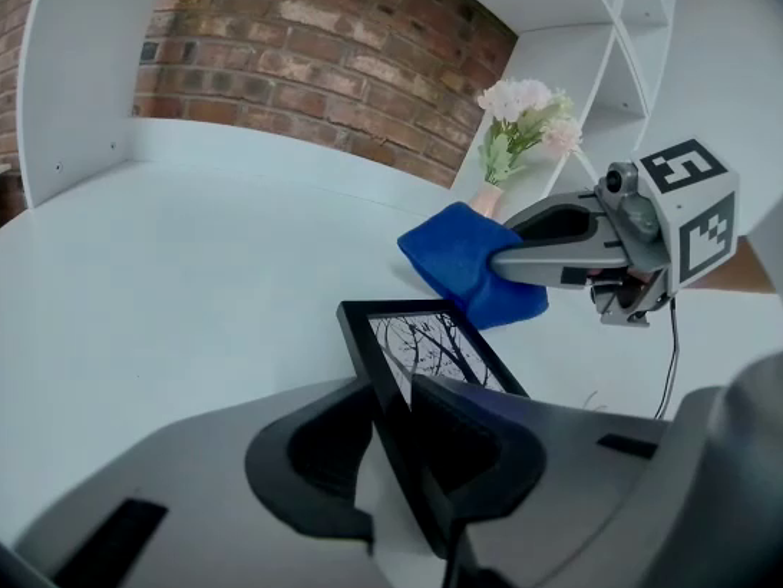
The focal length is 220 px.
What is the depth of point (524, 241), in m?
0.159
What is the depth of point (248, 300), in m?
0.133
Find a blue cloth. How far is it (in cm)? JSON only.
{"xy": [451, 248], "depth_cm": 17.5}
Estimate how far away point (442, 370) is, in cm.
13.9
